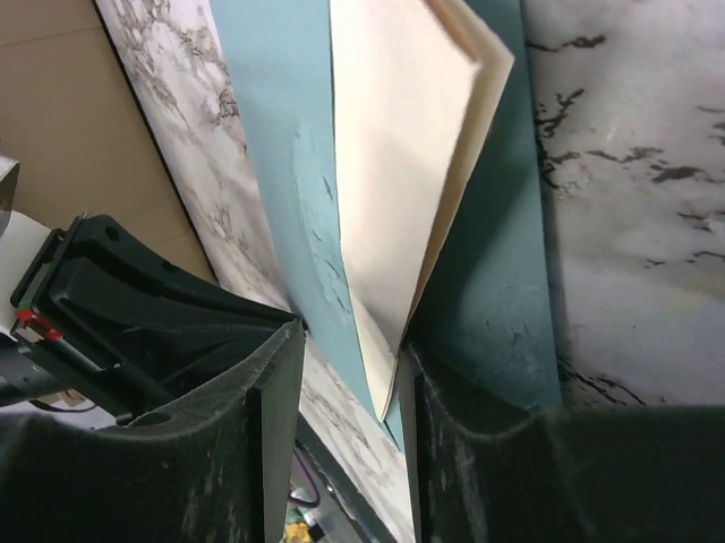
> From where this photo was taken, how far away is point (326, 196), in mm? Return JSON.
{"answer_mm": 154}
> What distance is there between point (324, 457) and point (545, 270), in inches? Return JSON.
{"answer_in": 15.5}
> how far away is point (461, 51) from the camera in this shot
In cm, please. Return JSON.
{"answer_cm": 7.0}
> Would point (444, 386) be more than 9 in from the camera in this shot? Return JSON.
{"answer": false}
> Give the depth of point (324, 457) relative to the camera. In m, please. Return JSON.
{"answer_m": 0.431}
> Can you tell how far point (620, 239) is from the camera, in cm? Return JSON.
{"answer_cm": 7.1}
